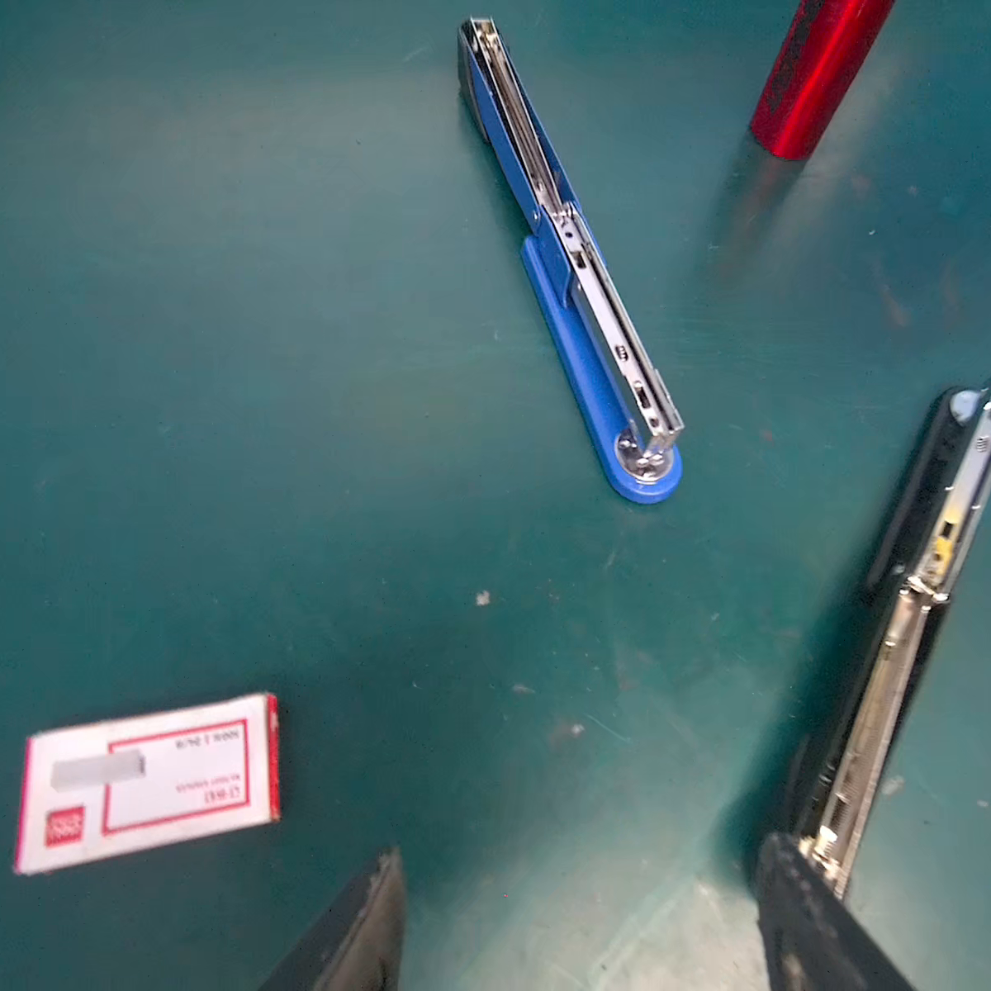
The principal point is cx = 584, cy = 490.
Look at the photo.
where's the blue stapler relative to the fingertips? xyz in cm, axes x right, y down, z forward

(2.1, -10.5, 14.9)

